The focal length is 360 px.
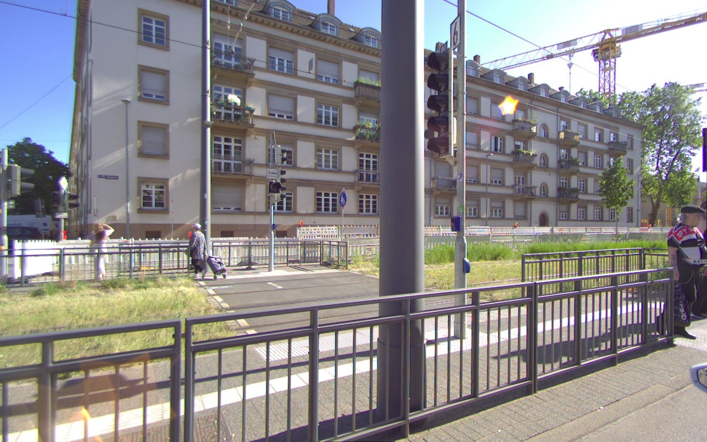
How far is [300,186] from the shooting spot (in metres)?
26.2

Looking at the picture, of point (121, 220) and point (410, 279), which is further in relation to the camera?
point (121, 220)

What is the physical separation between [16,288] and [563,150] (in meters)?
48.0

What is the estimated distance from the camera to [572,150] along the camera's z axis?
142 ft

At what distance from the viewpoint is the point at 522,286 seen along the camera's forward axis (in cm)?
865

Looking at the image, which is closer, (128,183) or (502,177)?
(128,183)

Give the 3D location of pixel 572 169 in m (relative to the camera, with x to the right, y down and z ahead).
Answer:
(25.20, -6.06, 42.35)

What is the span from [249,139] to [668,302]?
23.5 meters

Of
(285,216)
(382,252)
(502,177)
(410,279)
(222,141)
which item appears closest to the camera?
(382,252)

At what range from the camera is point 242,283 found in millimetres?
9247

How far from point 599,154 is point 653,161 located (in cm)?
1491

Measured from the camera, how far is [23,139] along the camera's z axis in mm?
45316

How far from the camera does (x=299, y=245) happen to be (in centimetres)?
1419

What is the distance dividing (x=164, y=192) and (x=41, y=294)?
15.5 meters

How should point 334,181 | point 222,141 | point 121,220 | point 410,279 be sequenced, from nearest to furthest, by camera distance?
point 410,279, point 121,220, point 222,141, point 334,181

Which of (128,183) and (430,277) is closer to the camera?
(430,277)

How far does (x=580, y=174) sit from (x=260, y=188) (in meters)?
39.1

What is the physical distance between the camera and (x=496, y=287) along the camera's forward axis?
873 centimetres

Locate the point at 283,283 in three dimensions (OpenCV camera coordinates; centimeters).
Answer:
(-190, 149, 948)

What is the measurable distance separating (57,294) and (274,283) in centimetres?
450

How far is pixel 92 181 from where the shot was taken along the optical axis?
20.1 meters

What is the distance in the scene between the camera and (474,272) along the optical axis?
11.0 meters

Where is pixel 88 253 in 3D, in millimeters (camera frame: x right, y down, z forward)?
(-7531, 793, 10191)
